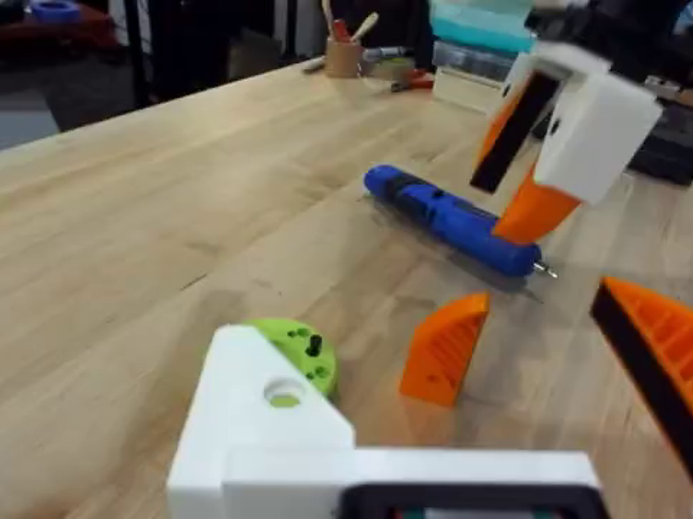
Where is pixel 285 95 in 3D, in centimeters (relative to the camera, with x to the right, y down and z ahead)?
(-9.6, -25.7, 83.0)

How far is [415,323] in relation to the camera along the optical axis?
1.409ft

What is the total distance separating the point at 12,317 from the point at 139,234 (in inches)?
5.21

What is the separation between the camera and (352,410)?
0.352 m

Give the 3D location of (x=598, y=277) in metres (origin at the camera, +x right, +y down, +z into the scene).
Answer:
(0.249, 0.018, 0.516)

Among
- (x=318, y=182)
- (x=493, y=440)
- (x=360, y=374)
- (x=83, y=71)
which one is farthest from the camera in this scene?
(x=83, y=71)

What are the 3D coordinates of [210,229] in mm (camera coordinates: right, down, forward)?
(-131, -28, 506)

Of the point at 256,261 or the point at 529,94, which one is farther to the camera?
the point at 256,261

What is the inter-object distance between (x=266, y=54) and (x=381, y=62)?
3.540 feet

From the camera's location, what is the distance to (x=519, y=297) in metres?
0.475

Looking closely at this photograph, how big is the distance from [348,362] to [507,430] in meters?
0.119

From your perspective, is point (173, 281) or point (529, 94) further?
point (173, 281)

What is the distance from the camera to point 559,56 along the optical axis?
10.28 inches

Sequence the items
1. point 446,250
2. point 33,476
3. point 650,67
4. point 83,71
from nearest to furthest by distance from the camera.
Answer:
point 650,67 → point 33,476 → point 446,250 → point 83,71

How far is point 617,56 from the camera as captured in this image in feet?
0.868

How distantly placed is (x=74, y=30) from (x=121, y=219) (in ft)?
7.279

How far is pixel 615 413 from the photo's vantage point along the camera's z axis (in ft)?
1.232

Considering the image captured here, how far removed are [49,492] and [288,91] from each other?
69.3 cm

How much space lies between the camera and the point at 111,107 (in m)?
2.404

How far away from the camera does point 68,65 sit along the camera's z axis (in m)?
2.765

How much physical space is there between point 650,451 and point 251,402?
1.144 feet

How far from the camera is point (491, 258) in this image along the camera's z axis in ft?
1.602
